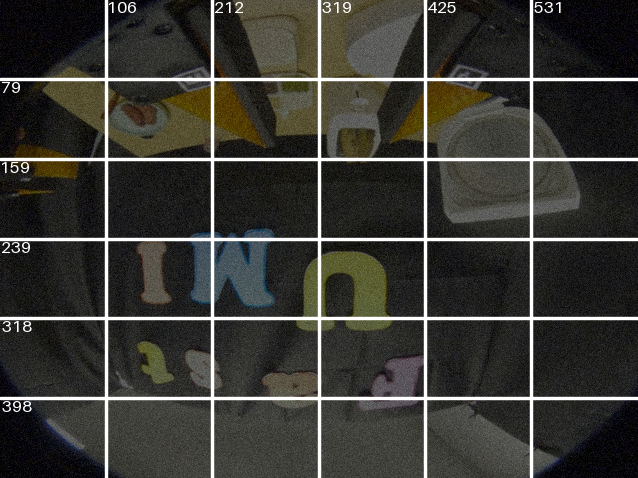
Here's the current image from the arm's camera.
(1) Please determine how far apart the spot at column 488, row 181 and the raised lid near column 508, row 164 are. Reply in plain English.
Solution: Going straight from the spot at column 488, row 181 to the raised lid near column 508, row 164 covers 5.8 cm.
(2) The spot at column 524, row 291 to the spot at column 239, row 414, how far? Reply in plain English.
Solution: As the crow flies, the spot at column 524, row 291 to the spot at column 239, row 414 is 142.9 cm.
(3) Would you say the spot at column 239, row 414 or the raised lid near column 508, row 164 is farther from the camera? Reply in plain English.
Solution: Between the spot at column 239, row 414 and the raised lid near column 508, row 164, the greater distance from the camera belongs to the spot at column 239, row 414.
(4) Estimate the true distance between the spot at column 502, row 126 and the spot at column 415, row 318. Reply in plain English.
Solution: In the real scene, the spot at column 502, row 126 and the spot at column 415, row 318 are separated by 80.9 cm, point to point.
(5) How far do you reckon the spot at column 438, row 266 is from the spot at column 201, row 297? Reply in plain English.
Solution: The vector from the spot at column 438, row 266 to the spot at column 201, row 297 has a length of 96.5 cm.
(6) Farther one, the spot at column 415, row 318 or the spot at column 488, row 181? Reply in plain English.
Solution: In this photo, of the spot at column 415, row 318 and the spot at column 488, row 181, the more distant one is the spot at column 415, row 318.
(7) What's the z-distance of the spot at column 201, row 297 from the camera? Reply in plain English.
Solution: From where the picture was taken, the spot at column 201, row 297 is about 87.5 cm away.
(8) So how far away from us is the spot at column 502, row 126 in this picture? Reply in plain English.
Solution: By my estimate, the spot at column 502, row 126 is 32.8 cm from the camera.
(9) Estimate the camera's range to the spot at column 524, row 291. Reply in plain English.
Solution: In camera coordinates, the spot at column 524, row 291 has a depth of 68.8 cm.
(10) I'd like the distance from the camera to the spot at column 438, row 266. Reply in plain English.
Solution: Looking through the camera, the spot at column 438, row 266 is about 85.5 cm away.
